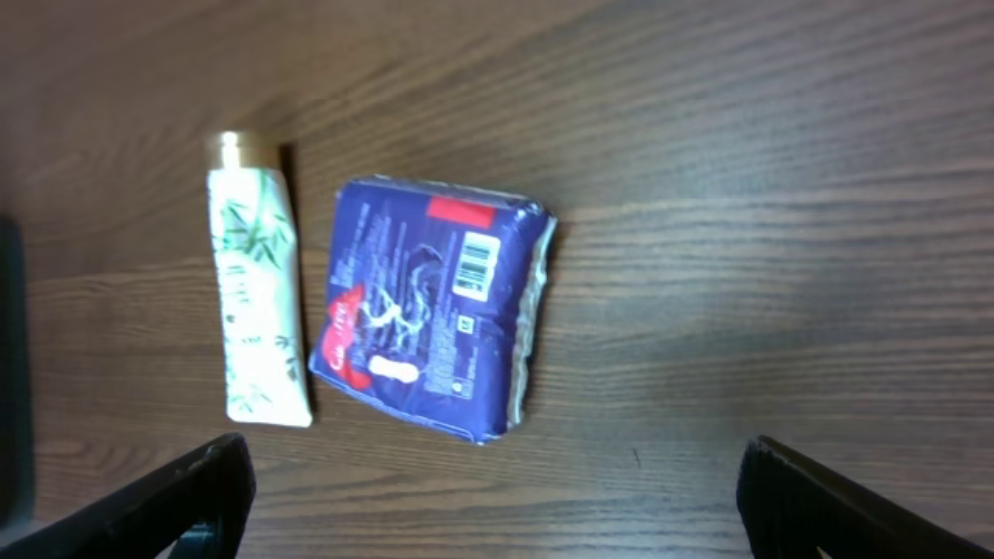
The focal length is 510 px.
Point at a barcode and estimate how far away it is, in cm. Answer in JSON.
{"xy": [482, 246], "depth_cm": 26.0}
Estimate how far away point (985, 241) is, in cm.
22.5
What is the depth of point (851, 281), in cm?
24.4
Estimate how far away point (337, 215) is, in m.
0.295
